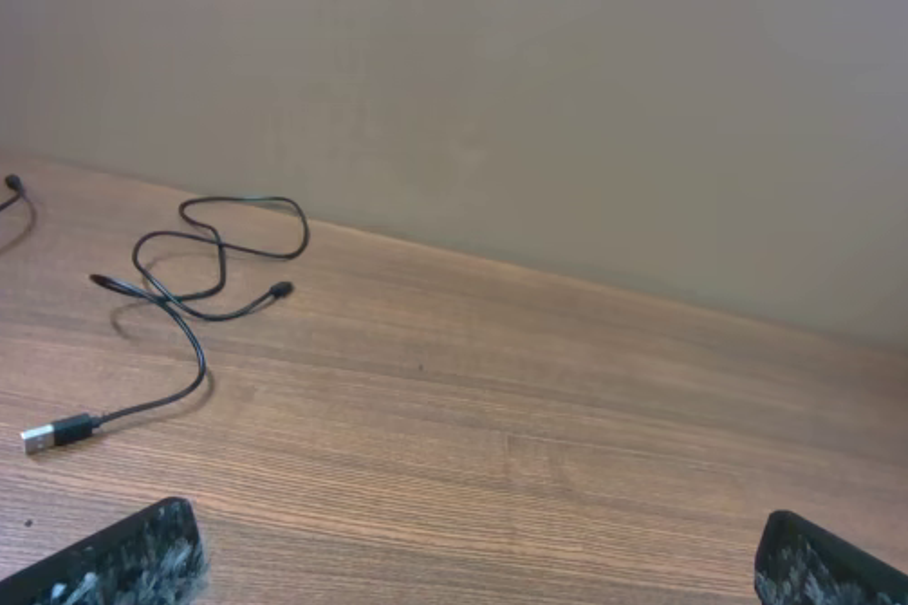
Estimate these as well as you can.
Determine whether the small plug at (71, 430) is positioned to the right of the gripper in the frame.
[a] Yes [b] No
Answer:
b
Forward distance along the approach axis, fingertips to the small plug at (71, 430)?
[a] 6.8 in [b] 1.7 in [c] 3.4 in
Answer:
a
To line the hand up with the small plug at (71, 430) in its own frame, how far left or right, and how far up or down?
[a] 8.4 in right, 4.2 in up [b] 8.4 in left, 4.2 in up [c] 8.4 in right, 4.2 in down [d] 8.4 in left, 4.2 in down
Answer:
d
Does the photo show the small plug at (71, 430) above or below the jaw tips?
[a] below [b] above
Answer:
b
